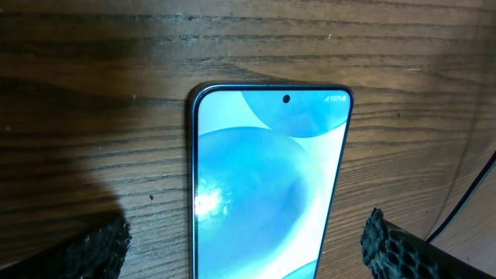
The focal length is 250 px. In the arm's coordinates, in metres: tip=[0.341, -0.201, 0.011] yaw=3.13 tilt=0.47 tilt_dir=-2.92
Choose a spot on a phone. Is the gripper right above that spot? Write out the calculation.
Phone: pixel (267, 186)
Where the gripper would land: (231, 208)
Error right in the picture ~ 0.017 m
Error up in the picture ~ 0.006 m
Picture right, in the arm's axes = (cos(yaw), sin(yaw)) = (cos(3.13), sin(3.13)) = (-1.000, 0.012)
Picture up, in the arm's axes = (-sin(yaw), cos(yaw)) = (-0.012, -1.000)
Move = error right * picture right + error up * picture up = 0.017 * (-1.000, 0.012) + 0.006 * (-0.012, -1.000) = (-0.017, -0.006) m
New position = tip + move = (0.341, -0.201) + (-0.017, -0.006) = (0.324, -0.207) m
Distance to move = sqrt((-0.017)**2 + (-0.006)**2) = 0.018 m
Lined up (within 0.02 m)? 0.018 < 0.02, so yes
